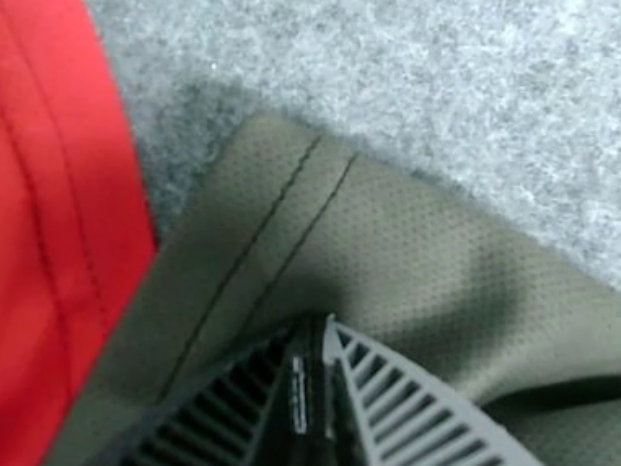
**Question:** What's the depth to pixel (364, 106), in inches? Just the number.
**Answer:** 5.7

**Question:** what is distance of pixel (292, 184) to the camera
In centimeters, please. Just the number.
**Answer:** 13.2

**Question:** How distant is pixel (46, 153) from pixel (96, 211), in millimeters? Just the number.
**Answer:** 13

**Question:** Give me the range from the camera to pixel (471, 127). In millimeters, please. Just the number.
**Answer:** 147

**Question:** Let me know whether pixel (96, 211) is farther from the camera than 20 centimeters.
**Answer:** No

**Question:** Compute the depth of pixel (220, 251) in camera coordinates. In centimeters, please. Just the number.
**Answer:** 13.2

